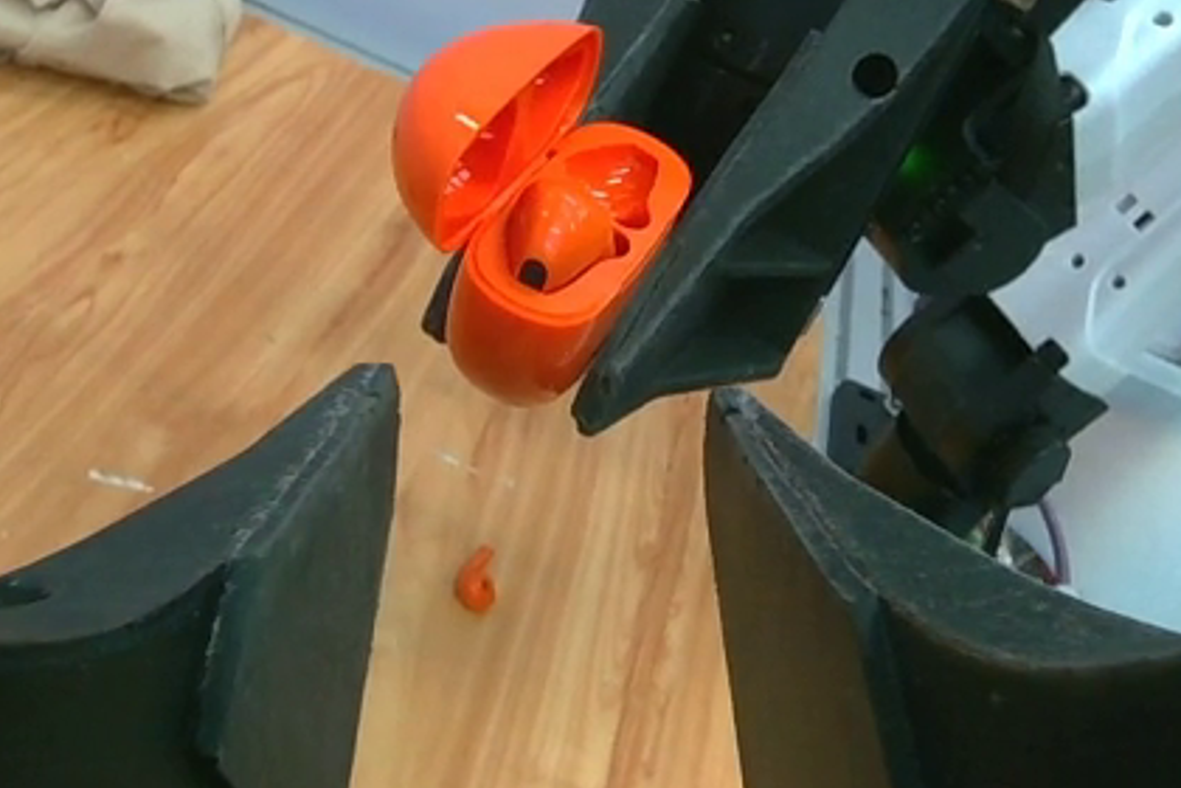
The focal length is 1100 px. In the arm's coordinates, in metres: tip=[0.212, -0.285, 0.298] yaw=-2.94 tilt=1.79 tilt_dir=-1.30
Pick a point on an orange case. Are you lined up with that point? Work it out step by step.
Orange case: at (560, 209)
Spot straight below the gripper: (543, 397)
Gap right in the picture ≈ -0.004 m
Gap up in the picture ≈ 0.014 m
Picture right, in the arm's axes = (cos(yaw), sin(yaw)) = (cos(-2.94), sin(-2.94)) = (-0.980, -0.200)
Picture up, in the arm's axes = (-sin(yaw), cos(yaw)) = (0.200, -0.980)
Move = gap right · picture right + gap up · picture up = -0.004 · (-0.980, -0.200) + 0.014 · (0.200, -0.980) = (0.007, -0.013) m
Target = tip + move = (0.212, -0.285) + (0.007, -0.013) = (0.219, -0.298) m
Length of the move = √(0.007² + (-0.013)²) = 0.015 m
Lined up (within 0.02 m)? 0.015 < 0.02, so yes
